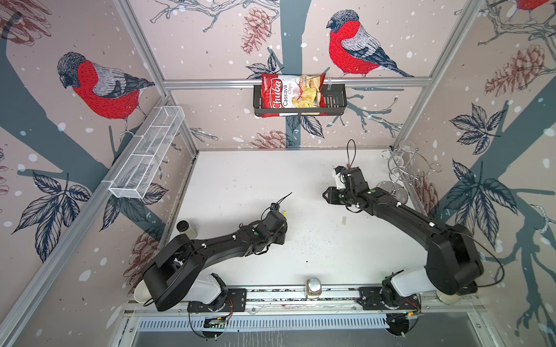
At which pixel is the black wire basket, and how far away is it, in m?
(336, 98), 0.963 m
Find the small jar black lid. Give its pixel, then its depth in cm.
(183, 225), 84.4 cm
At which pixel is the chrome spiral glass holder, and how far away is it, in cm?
(407, 164), 116.2 cm
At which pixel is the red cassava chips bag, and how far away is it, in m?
(282, 94), 0.898 m
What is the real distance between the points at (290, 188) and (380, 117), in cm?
61.7
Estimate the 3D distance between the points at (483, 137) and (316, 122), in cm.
68.0
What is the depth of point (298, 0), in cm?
75.5
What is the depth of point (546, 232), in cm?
53.3
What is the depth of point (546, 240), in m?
0.536
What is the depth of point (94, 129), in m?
0.635
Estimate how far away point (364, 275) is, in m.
0.812
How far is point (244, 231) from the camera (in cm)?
62.5
